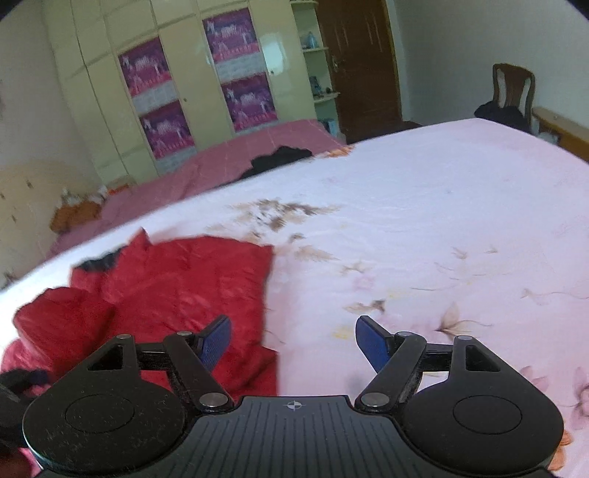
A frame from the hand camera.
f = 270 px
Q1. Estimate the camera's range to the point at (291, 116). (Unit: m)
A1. 2.1

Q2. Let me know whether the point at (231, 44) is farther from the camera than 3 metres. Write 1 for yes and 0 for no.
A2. 0

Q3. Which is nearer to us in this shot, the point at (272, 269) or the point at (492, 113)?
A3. point at (272, 269)

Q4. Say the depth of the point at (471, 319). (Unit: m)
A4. 0.2

